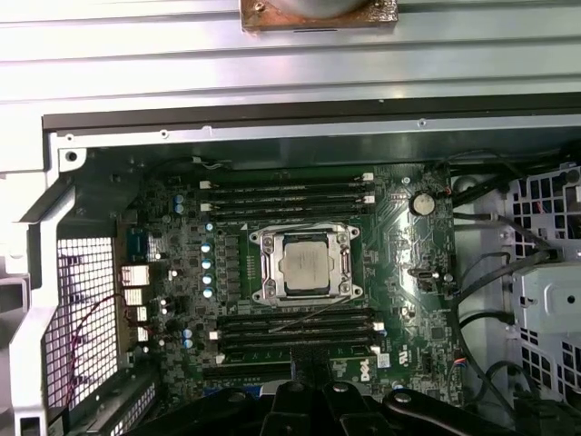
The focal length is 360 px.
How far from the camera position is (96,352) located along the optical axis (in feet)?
0.868

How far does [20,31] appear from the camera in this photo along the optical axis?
0.189 metres

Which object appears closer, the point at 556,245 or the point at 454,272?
the point at 556,245

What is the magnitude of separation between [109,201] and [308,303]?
0.190m

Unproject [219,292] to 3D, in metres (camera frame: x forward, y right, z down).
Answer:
(0.336, -0.065, 0.066)

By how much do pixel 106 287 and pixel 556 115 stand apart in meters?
0.324

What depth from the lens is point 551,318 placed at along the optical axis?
0.851ft

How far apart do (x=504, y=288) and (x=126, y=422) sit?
14.02 inches

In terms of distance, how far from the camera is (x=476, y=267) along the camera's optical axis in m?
0.354

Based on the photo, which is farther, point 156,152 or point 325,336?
point 325,336

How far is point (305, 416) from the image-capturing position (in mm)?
92

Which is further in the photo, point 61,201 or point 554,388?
point 554,388

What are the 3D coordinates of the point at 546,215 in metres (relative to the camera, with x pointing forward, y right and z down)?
(0.305, 0.221, -0.005)

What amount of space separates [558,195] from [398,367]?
0.203m

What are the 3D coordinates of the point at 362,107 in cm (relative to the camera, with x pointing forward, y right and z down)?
(19.1, 3.9, -6.0)

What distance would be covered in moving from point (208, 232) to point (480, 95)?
24.3cm

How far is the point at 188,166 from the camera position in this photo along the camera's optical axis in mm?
305

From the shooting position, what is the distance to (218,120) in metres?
0.190

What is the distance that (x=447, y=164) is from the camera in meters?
0.341

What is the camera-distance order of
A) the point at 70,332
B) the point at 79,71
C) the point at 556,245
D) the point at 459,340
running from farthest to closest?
the point at 459,340
the point at 556,245
the point at 70,332
the point at 79,71

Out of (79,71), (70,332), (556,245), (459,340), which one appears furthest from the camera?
(459,340)

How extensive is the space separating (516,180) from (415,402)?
0.313 meters

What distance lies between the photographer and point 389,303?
0.339 metres
